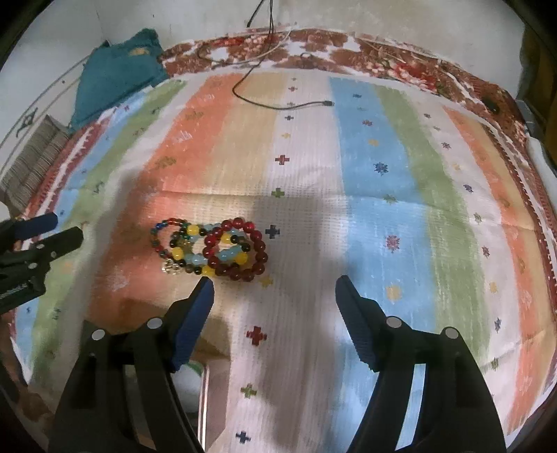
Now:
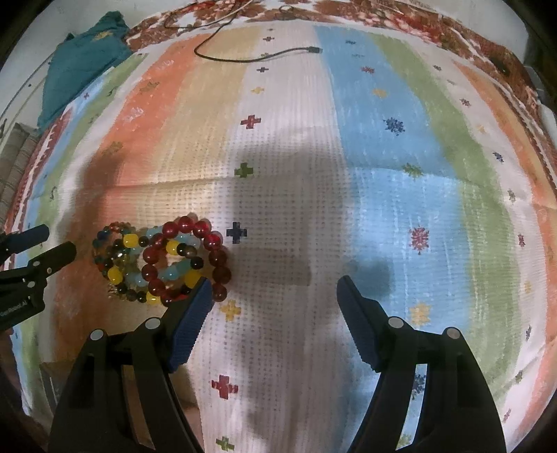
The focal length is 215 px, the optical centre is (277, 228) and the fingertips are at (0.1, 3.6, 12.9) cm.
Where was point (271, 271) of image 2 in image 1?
[295, 256]
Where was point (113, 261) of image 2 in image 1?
[175, 244]
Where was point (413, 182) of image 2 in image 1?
[389, 206]
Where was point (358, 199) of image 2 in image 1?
[351, 215]
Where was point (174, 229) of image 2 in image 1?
[229, 225]
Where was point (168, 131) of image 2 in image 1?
[217, 157]
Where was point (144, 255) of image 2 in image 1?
[205, 240]
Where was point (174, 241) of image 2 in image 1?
[228, 234]
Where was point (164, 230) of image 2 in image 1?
[223, 225]
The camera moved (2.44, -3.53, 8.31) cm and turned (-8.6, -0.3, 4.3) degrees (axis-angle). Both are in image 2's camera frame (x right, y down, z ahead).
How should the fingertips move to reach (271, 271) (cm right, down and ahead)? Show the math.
In image 1: (295, 256)
Lens distortion: small
With the camera's turn undone = (295, 256) rotated by (8.6, 0.3, -4.3) degrees = (297, 222)
Disparity in y = 222 - 271 = -49 px
Pixels from centre = 222 - 228 = -6 px
Depth = (focal length · move down - pixels from centre · move ahead) / disparity = (215 · (-3.53) - (-6) · 8.31) / (-49) = (-758.95 - (-49.86)) / (-49) = -709.09 / (-49) = 14.5 cm
Right of the camera = (x - centre x) · depth / focal length = (271 - 277) · 14.5 / 215 = -0.4 cm
Down from the camera = (y - centre y) · depth / focal length = (271 - 228) · 14.5 / 215 = 2.9 cm
From the fingertips = (right, down, depth) - fingertips = (-0.4, 2.9, 14.5) - (0.1, 3.6, 12.9) = (-0.5, -0.7, 1.6) cm
If I closed now, would that point be between the fingertips? no
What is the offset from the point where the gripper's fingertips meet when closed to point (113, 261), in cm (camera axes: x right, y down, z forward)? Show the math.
In image 1: (175, 244)
Lens distortion: too large to triangulate
Depth ≈ 13.5 cm
Right of the camera ≈ -13.4 cm
Down from the camera ≈ 2.7 cm
From the fingertips = (right, down, depth) - fingertips = (-13.4, 2.7, 13.5) - (0.1, 3.6, 12.9) = (-13.5, -0.9, 0.6) cm
If I closed now, would that point be between the fingertips? no
